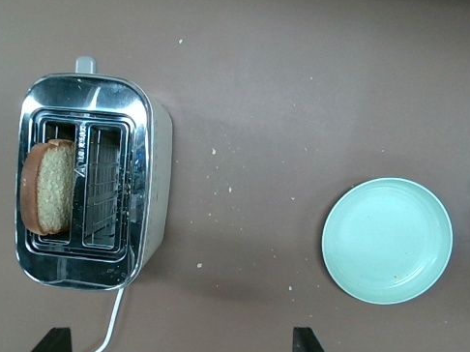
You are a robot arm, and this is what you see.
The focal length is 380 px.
length estimate for the bread slice near x=45, y=190 - 0.099 m.
